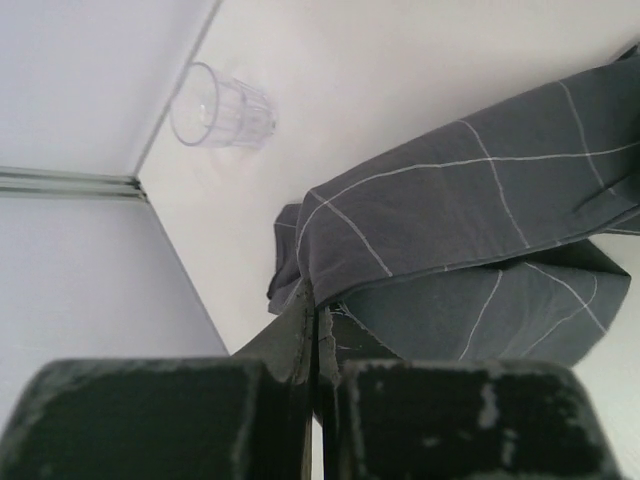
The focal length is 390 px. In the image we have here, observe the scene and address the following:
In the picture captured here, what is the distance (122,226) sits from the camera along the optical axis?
0.63 metres

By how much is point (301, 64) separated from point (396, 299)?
32.7 cm

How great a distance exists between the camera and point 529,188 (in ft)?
0.72

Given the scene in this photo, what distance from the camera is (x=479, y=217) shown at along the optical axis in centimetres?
20.4

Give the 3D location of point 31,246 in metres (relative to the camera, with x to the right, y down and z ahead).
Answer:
(-0.392, 0.008, 0.518)

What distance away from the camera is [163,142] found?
59.5 centimetres

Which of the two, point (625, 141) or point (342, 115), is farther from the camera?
point (342, 115)

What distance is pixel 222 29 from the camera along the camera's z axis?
502 millimetres

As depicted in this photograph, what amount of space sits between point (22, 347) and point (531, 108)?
54.8 centimetres

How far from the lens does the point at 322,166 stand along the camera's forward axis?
41.1 cm

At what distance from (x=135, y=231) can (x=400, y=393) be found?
0.69 meters

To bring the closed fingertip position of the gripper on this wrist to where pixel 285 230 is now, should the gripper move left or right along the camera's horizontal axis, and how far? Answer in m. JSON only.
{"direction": "left", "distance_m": 0.040}

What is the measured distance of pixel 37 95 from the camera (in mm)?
493

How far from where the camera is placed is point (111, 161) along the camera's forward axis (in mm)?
634

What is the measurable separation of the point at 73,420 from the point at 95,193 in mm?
708

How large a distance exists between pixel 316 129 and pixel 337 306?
0.33 m

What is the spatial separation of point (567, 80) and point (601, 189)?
2.99 inches

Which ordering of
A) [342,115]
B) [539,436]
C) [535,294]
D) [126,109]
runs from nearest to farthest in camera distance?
[539,436] → [535,294] → [342,115] → [126,109]

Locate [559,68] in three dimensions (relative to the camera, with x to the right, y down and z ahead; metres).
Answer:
(0.170, -0.124, 0.276)

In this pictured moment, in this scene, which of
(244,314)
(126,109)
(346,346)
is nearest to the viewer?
(346,346)

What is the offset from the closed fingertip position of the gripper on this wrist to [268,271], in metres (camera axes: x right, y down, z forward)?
(-0.063, 0.018, 0.318)

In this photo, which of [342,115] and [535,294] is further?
[342,115]

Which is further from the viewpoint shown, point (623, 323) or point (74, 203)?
point (74, 203)

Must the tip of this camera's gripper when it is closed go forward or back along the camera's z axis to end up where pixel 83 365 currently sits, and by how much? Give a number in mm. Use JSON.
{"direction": "back", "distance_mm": 115}

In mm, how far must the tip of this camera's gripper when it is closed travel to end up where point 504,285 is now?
130

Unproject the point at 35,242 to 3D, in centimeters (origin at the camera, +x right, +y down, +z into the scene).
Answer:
(-39.2, 0.2, 52.5)

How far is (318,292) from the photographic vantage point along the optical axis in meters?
0.13
